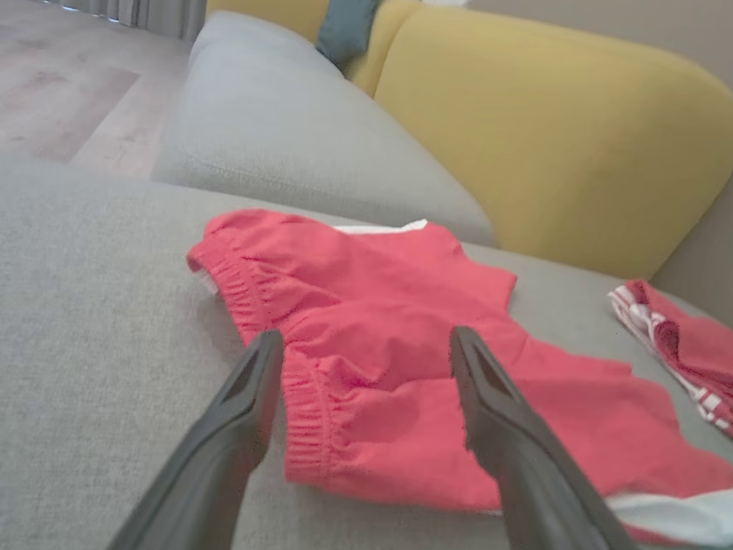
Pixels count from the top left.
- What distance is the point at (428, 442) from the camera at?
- 19.9 centimeters.
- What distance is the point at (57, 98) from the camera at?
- 146.9 centimeters.
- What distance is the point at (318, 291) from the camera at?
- 23.6 centimeters.
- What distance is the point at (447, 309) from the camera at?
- 31.4 centimeters.
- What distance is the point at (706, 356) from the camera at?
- 38.8 centimeters.
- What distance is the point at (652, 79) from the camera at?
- 63.6 centimeters.
